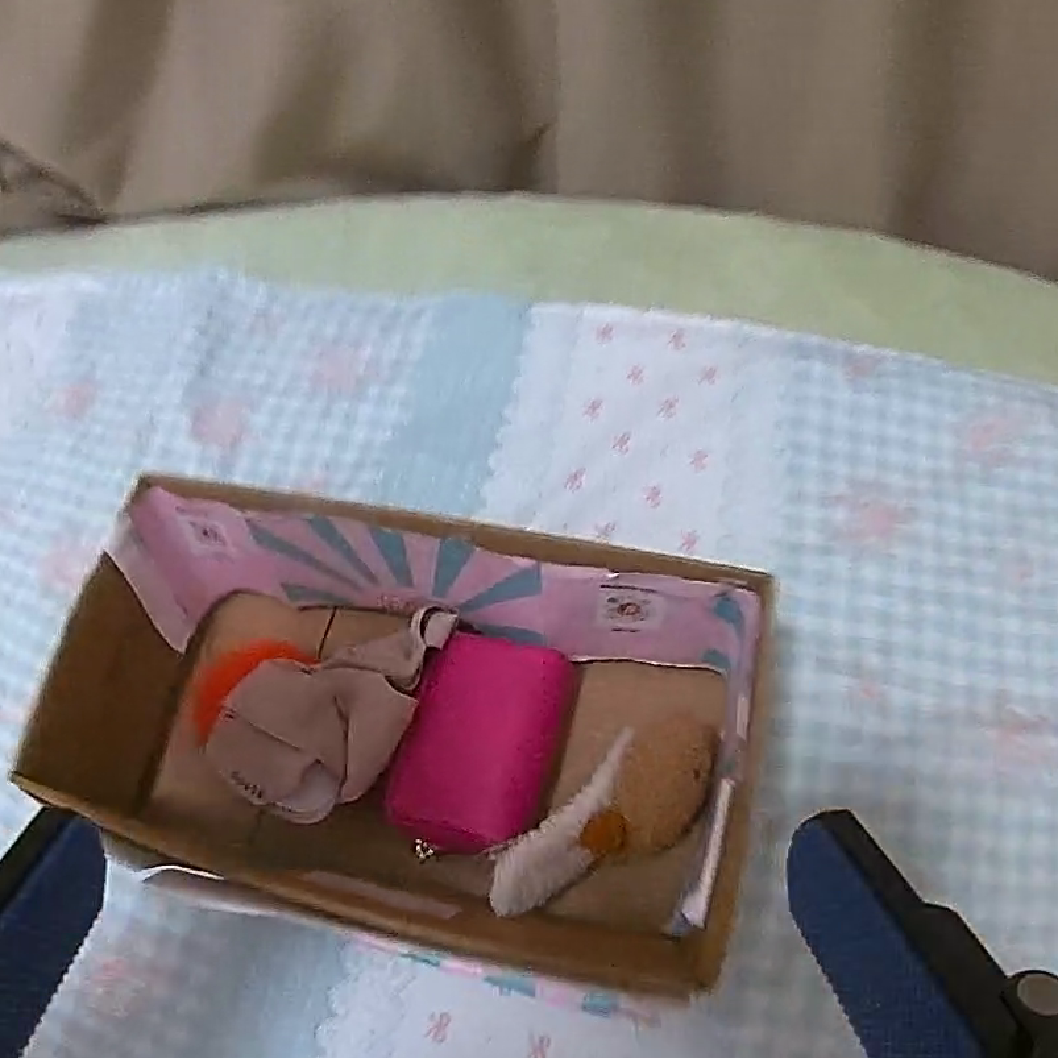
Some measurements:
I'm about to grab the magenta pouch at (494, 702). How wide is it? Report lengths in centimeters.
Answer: 6.8
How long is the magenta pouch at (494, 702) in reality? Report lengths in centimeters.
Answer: 10.2
